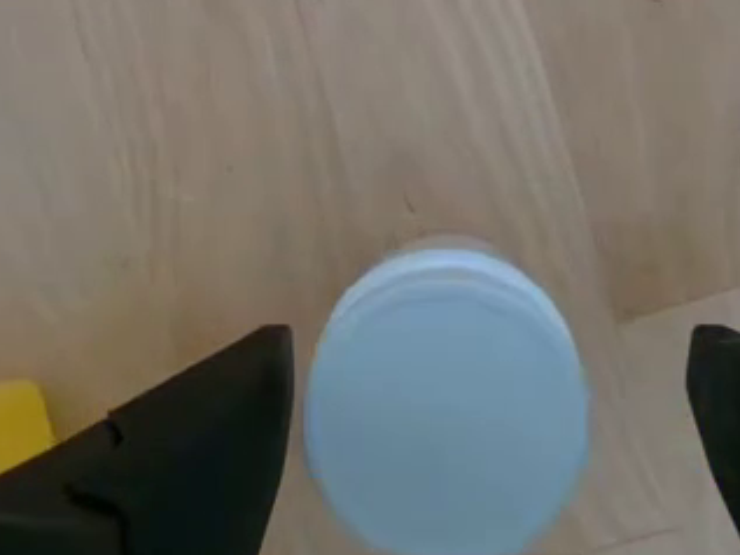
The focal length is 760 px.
The point at (290, 355): more than 20cm from the lens or not? Write 1 for yes and 0 for no.
0

The point at (475, 106) is how far from the camera, in cm? Answer in a sentence.
In this image, the depth of the point at (475, 106) is roughly 15.9cm.

Give the depth of the point at (206, 246) relative to the camera. In cm, please. Answer in a sentence.
Looking through the camera, the point at (206, 246) is about 16.9cm away.

depth from camera for the point at (685, 194)
In cm, please. Answer in a sentence.
The estimated depth of the point at (685, 194) from the camera is 15.7cm.

Is the point at (596, 12) less than 40cm out from the lens? Write 1 for yes and 0 for no.
1

Depth to the point at (190, 306), please. In cm, please. Tell me briefly.
The point at (190, 306) sits 17.1cm from the camera.

